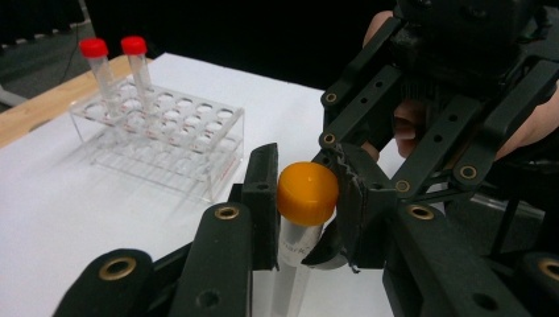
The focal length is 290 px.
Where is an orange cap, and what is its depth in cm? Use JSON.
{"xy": [307, 184], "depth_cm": 8.5}
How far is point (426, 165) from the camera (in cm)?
11.1
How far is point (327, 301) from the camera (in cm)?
23.5
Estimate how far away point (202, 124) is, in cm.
28.3
